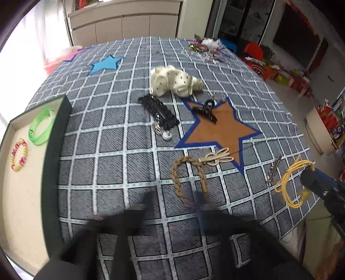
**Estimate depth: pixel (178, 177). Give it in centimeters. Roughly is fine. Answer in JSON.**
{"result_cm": 15}

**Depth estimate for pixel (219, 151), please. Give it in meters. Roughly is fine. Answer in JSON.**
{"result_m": 0.18}

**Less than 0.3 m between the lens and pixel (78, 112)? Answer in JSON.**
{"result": true}

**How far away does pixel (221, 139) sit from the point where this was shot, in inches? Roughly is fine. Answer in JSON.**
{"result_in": 7}

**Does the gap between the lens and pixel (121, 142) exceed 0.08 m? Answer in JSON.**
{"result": true}

